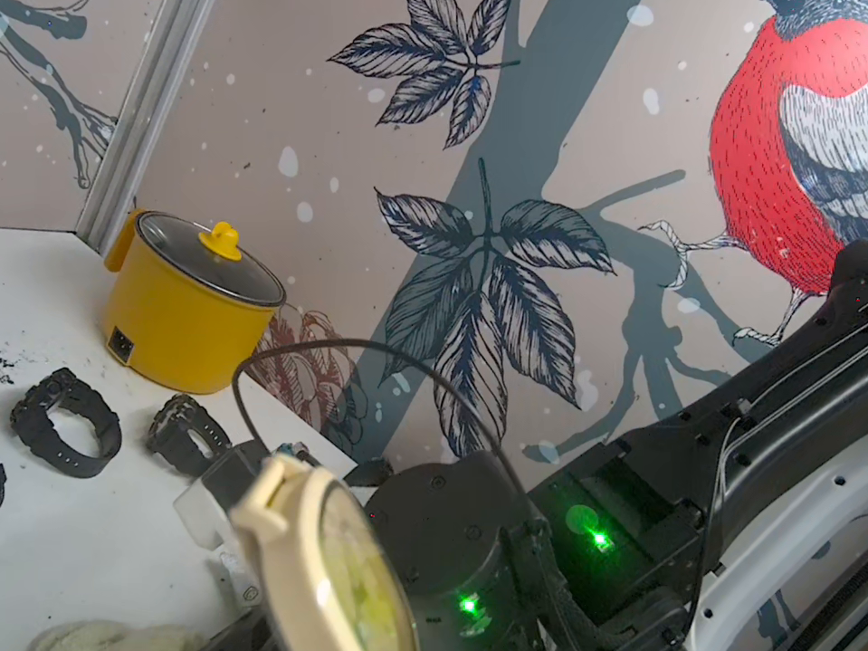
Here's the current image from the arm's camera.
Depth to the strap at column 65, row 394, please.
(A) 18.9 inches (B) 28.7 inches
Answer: (A)
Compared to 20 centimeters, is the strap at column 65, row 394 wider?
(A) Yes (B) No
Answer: (B)
